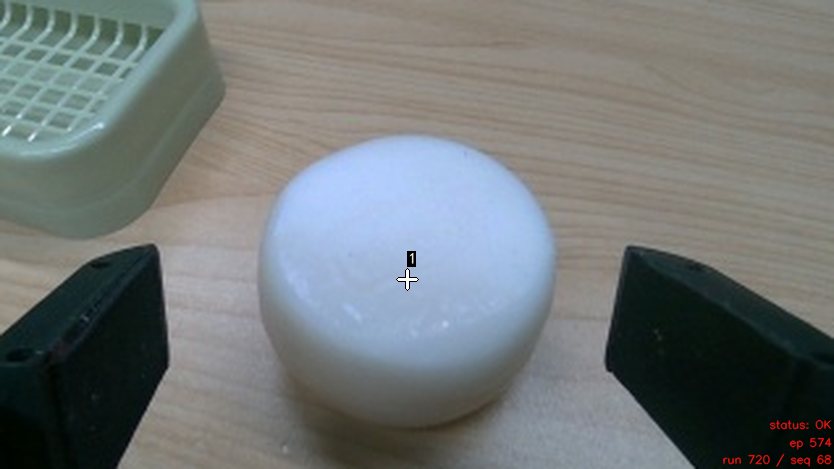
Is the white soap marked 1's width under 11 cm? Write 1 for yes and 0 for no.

1

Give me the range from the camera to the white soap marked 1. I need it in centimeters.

The depth is 11.4 cm.

